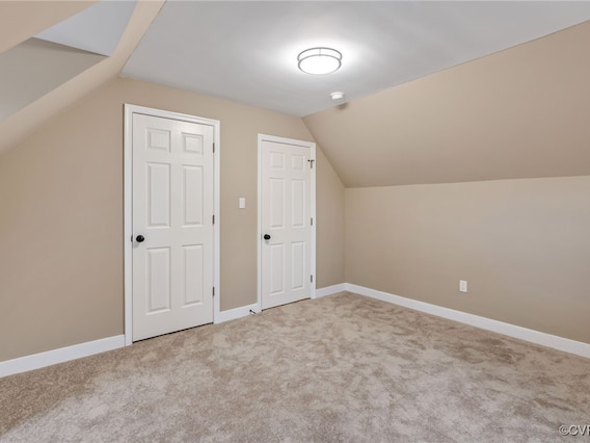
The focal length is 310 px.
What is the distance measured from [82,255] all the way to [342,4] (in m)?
2.64

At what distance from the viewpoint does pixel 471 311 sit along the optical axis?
335 centimetres

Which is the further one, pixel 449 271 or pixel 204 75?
pixel 449 271

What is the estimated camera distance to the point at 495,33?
2.03 metres

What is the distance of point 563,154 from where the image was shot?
261cm

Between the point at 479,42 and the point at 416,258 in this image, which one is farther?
the point at 416,258

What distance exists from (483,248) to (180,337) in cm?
317

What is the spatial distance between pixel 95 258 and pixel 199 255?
925 mm

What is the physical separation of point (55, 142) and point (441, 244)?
3.86 metres

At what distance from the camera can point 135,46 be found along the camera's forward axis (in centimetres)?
219

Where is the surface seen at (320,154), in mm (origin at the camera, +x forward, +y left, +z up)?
(4304, -351, 924)

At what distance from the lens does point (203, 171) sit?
322 centimetres

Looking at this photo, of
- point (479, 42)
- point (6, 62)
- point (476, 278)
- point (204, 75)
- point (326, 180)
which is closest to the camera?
point (6, 62)

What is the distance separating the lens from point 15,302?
7.54 feet

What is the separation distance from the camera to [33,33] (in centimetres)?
107

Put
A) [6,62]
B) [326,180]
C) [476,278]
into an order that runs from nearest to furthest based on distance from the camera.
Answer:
[6,62], [476,278], [326,180]

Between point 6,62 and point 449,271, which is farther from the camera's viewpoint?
point 449,271

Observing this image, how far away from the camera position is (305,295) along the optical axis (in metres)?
4.16

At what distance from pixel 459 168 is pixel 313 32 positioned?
7.14ft

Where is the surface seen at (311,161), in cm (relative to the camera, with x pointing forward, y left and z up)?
(419, -22, 80)

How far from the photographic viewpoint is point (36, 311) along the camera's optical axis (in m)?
2.38

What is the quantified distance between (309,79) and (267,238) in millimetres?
1817

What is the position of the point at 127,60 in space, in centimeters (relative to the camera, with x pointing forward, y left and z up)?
(241, 130, 125)
